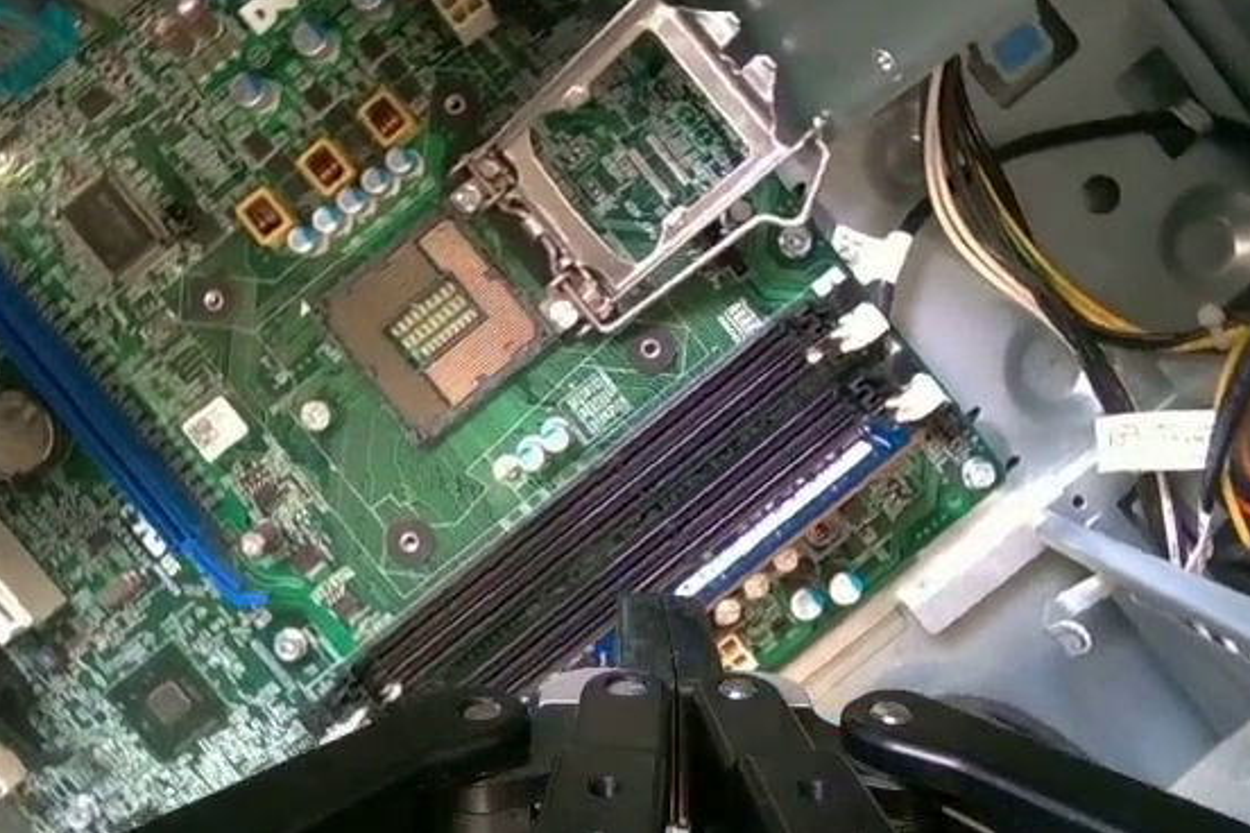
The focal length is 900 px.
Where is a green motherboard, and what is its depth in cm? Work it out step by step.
Pixel: (213, 200)
Edges: (44, 85), (472, 562)
Size in the image = √((472 - 44)² + (562 - 85)²) = 641 px
Physical size ≈ 15.4 cm
Depth = focal length × physical size / size in the image = 900 × 15.4 / 641 = 21.6 cm
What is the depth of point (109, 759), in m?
0.219
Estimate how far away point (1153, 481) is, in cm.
21.1
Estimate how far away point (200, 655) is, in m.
0.218
